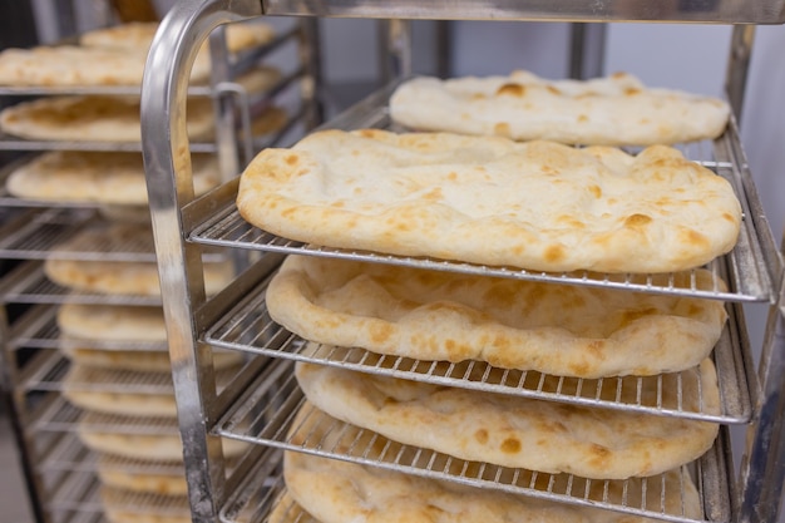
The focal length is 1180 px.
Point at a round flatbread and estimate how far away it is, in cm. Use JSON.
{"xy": [493, 201], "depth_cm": 91.0}
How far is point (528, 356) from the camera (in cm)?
87.4
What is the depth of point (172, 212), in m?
0.878
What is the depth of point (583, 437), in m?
0.900
